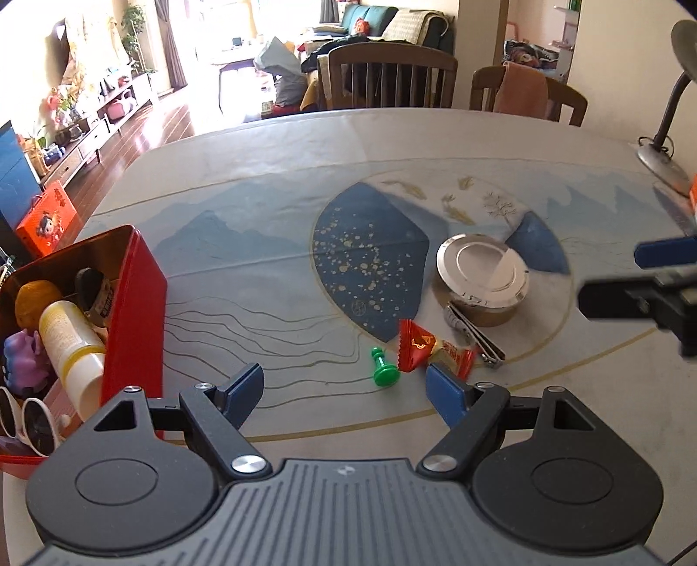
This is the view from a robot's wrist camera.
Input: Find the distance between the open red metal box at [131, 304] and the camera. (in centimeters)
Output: About 18.1 cm.
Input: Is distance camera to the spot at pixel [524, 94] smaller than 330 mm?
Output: No
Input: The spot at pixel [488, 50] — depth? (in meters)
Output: About 1.503 m from the camera.
